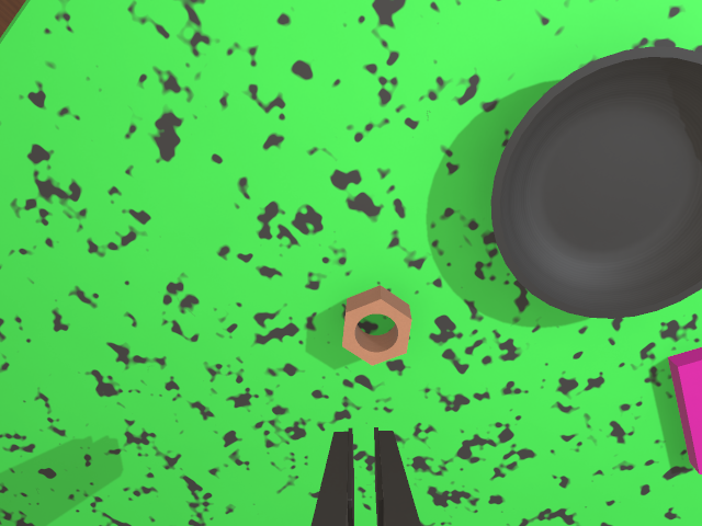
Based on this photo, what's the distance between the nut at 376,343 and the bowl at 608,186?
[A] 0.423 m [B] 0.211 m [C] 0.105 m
C
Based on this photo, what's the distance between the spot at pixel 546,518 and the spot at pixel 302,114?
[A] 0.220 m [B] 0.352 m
A
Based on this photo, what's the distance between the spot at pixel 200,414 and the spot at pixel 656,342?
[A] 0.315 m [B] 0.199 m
B
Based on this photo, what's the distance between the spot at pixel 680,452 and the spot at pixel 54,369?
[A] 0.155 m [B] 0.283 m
B
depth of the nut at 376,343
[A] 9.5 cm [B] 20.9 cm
B
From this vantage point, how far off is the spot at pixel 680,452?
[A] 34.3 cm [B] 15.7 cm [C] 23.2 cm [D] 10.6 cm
C
